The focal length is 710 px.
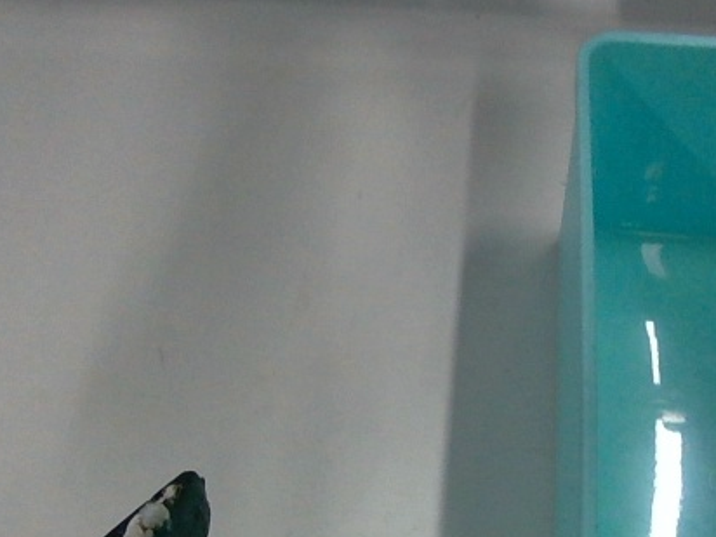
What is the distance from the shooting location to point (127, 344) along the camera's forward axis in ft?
0.97

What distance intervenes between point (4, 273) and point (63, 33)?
16.2 cm

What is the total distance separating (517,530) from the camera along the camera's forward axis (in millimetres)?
233

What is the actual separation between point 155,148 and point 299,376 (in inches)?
5.85

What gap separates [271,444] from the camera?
0.26 meters

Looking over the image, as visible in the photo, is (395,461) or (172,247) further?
(172,247)

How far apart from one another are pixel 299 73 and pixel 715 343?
24.4 cm

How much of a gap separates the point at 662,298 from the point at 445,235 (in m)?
0.10

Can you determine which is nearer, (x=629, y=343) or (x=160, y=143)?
(x=629, y=343)

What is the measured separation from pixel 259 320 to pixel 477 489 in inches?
4.44

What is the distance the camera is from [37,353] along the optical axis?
11.73 inches

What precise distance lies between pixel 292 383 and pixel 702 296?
170 millimetres

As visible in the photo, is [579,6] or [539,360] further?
[579,6]

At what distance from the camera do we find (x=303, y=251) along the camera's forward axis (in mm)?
314

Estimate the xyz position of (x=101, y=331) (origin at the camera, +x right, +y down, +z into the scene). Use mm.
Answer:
(-105, 27, 301)

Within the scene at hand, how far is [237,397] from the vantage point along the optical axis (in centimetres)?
27.6

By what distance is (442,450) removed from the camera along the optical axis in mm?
253

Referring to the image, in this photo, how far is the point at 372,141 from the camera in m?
0.35

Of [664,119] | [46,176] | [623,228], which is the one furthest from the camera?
[46,176]

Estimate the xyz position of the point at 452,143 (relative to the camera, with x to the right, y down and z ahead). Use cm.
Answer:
(4.5, -5.9, 34.1)

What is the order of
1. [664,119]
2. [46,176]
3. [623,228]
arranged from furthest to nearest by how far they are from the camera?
[46,176] → [623,228] → [664,119]

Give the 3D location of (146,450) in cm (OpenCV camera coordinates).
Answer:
(-7.9, 6.9, 26.7)

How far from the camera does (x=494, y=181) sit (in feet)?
1.07
